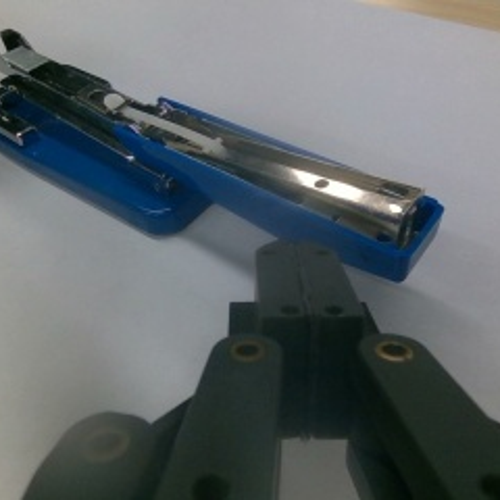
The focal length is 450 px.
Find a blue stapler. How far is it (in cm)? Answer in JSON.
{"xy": [155, 161], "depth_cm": 16.1}
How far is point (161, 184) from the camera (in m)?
0.165
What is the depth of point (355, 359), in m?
0.069
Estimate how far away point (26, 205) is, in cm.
18.7
